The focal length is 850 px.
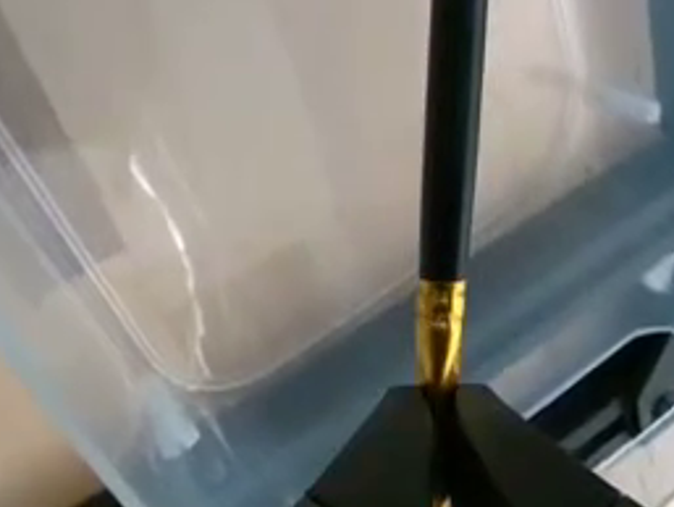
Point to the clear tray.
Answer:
[323,111]

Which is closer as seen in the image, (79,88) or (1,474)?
(79,88)

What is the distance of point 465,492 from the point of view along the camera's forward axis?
8.8cm

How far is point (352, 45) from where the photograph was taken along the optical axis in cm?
17.9

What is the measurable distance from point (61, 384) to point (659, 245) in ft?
0.524

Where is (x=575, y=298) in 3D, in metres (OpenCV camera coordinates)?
(0.064, 0.012, 0.226)

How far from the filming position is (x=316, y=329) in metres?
0.199

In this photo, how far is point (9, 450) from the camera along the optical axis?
17.9cm

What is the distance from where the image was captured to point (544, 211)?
22.0cm

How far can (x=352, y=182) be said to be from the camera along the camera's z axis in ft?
0.625

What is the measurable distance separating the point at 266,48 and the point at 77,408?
0.276 feet

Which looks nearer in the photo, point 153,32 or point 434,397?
point 434,397

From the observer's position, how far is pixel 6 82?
0.494 ft

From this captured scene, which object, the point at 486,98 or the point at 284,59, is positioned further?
the point at 486,98

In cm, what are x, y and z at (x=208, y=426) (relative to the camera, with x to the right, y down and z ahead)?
(-2.9, 3.9, 19.2)

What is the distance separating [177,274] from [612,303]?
0.122 m

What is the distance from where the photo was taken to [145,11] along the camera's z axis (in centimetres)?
15.7

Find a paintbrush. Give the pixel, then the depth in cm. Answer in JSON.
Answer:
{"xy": [455, 72], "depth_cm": 9.9}
